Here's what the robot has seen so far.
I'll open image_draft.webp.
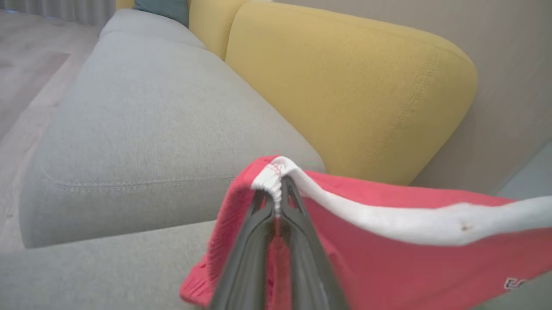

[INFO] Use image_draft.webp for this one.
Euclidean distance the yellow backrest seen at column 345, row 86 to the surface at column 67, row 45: 2.293 m
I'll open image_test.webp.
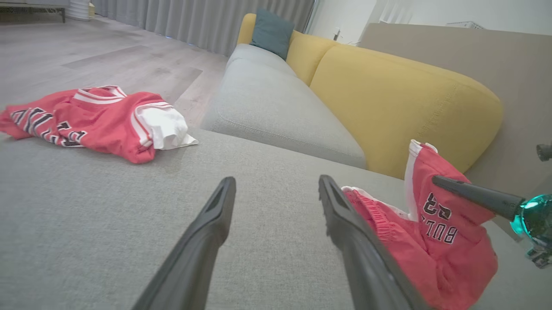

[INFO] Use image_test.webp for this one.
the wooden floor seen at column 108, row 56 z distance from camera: 1.644 m
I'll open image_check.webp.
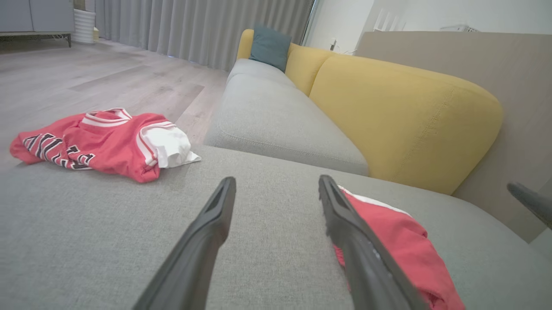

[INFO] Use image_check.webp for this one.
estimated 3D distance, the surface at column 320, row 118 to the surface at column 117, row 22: 3.742 m
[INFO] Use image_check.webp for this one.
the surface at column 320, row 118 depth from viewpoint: 0.978 m
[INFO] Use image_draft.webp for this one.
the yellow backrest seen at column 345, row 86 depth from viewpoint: 0.540 m
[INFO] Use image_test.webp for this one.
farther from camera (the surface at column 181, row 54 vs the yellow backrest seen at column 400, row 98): The surface at column 181, row 54
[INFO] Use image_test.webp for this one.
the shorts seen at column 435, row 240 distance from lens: 0.241 m
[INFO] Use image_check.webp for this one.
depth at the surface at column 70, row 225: 0.213 m
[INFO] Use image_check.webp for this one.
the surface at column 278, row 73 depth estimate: 2.066 m
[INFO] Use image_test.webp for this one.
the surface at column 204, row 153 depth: 0.350 m
